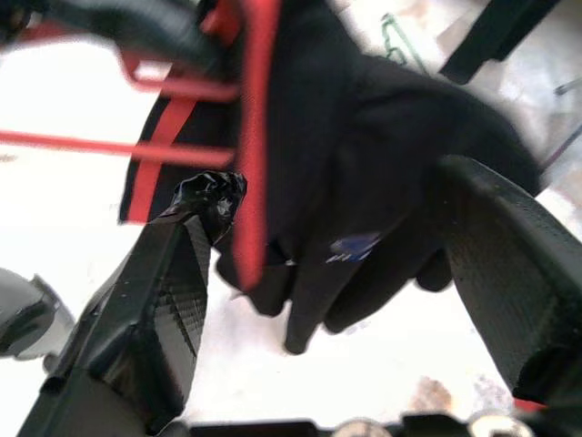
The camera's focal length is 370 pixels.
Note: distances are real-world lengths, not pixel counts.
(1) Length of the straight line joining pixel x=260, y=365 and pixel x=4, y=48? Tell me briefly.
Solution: The distance is about 30.6in.
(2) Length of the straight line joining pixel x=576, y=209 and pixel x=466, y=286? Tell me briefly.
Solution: The distance is about 48.1in.
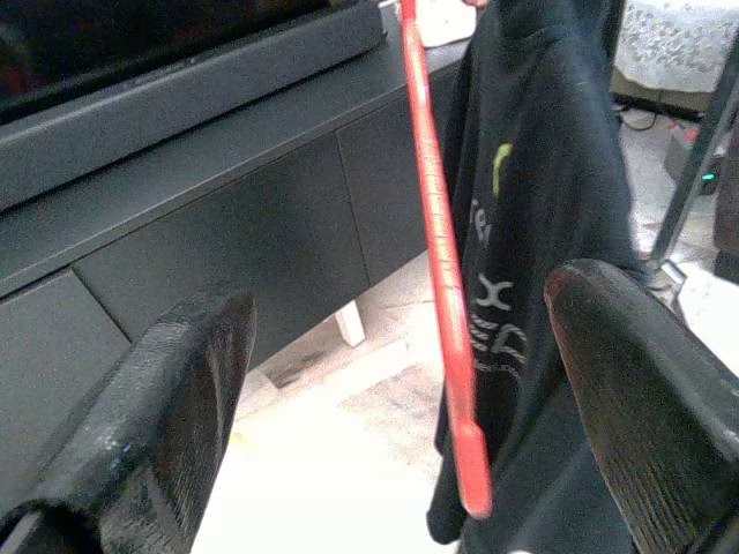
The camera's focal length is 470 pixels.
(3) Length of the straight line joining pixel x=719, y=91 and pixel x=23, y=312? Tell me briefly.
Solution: The distance is about 32.4in.
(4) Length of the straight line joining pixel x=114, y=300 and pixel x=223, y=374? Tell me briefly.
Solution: The distance is about 22.2in.
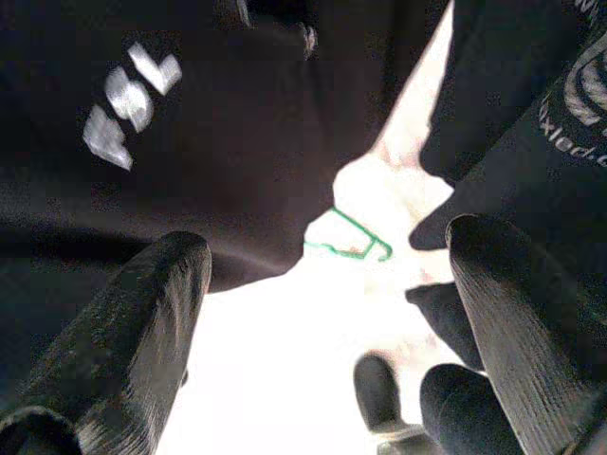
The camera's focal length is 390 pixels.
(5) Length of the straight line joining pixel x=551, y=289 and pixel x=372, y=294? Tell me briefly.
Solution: The distance is about 24.0in.
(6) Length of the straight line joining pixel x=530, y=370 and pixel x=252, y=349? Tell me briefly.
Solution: The distance is about 25.6in.
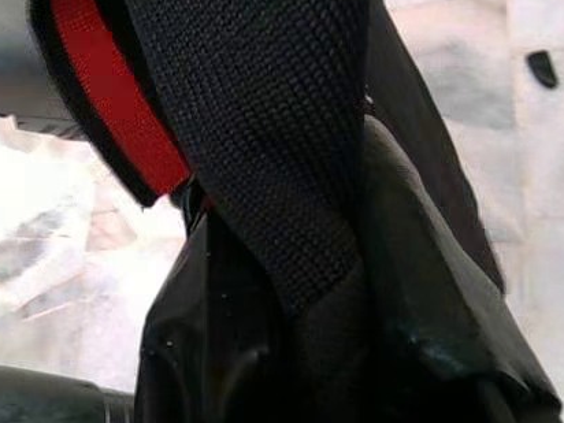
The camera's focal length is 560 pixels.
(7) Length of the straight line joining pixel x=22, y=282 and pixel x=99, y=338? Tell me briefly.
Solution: The distance is about 8.0in.
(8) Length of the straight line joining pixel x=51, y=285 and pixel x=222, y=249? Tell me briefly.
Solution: The distance is about 40.4in.
